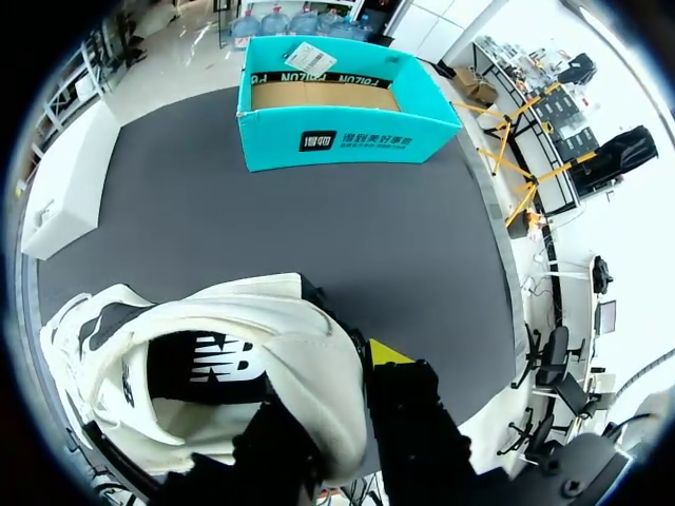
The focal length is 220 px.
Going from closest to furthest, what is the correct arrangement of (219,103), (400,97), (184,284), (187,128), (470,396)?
1. (184,284)
2. (187,128)
3. (219,103)
4. (470,396)
5. (400,97)

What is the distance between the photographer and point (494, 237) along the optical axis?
53.8 centimetres

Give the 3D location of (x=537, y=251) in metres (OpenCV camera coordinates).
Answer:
(2.124, -0.094, 1.904)

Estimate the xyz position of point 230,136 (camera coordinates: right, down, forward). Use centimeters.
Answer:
(-25.7, -25.7, 35.9)

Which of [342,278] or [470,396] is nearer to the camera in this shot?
[342,278]

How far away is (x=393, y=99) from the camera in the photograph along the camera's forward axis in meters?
0.51

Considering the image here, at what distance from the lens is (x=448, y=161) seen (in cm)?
52.8

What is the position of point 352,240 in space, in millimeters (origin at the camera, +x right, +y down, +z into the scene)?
(-1, -34, 404)

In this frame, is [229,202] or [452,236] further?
[452,236]

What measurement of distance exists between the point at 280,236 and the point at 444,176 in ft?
1.40

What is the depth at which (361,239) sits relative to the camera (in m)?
0.41

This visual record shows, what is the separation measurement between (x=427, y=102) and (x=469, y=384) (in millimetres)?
696

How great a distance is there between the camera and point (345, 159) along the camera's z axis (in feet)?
1.35

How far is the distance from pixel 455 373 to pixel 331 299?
0.34m

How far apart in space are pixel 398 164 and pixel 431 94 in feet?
0.66

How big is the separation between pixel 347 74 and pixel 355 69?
0.092 feet

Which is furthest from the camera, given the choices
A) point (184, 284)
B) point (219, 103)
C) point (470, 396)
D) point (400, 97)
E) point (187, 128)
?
point (400, 97)

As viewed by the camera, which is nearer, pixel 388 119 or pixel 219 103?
pixel 388 119

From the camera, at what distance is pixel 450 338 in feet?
1.44

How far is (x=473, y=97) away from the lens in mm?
2031

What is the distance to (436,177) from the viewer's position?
19.64 inches

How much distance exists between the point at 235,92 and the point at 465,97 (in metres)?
3.01

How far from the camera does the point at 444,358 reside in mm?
426
